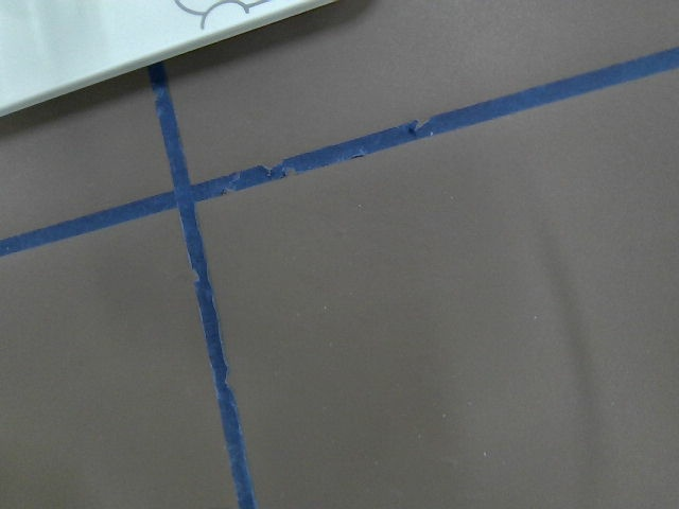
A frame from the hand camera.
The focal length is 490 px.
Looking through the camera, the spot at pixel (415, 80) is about 0.256 m away.
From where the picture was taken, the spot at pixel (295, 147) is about 0.265 m away.
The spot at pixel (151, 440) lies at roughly 0.269 m from the camera.
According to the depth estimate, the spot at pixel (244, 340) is 0.264 m from the camera.
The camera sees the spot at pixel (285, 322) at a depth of 0.261 m.
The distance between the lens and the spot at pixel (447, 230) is 0.250 m.
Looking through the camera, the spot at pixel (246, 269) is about 0.266 m away.
